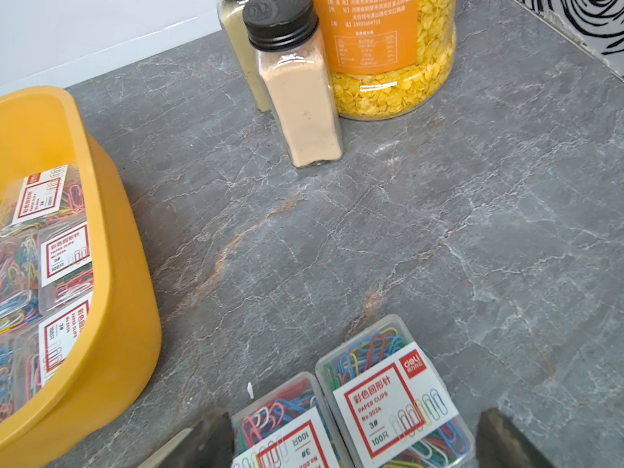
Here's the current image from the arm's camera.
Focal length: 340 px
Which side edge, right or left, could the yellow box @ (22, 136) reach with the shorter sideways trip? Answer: left
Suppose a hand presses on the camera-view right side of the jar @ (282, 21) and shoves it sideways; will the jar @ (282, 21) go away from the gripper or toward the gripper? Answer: away from the gripper
